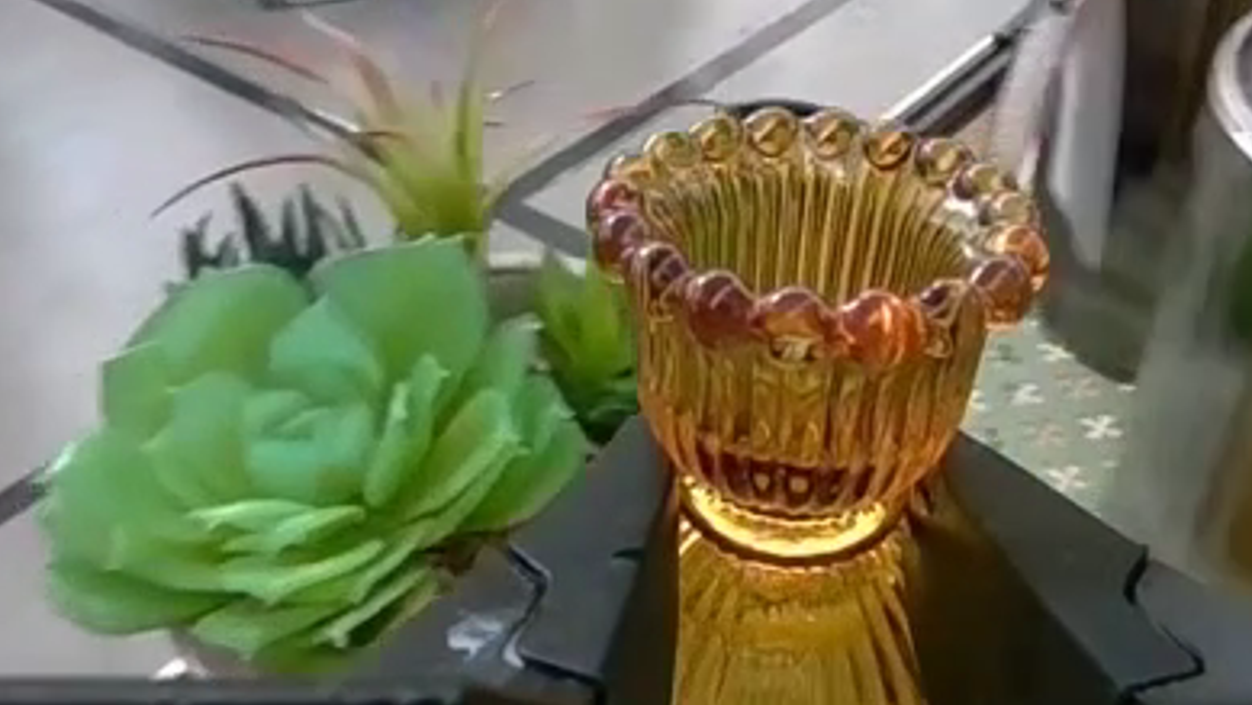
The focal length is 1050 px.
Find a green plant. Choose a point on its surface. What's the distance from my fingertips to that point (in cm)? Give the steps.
Where the fingertips would meet: at (792, 491), depth ~ 11.0 cm
Green plant: at (320, 429), depth ~ 19.4 cm
Forward = object depth - fingertip depth = 19.4 - 11.0 = 8.4 cm
Right of the fingertips ~ -8.0 cm
Down from the fingertips ~ 0.4 cm
Distance = sqrt(forward**2 + right**2 + down**2) = sqrt(8.4**2 + (-8.0)**2 + 0.4**2) = 11.6 cm
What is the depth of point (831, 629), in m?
0.097
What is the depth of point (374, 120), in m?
0.249
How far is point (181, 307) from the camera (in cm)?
20.9
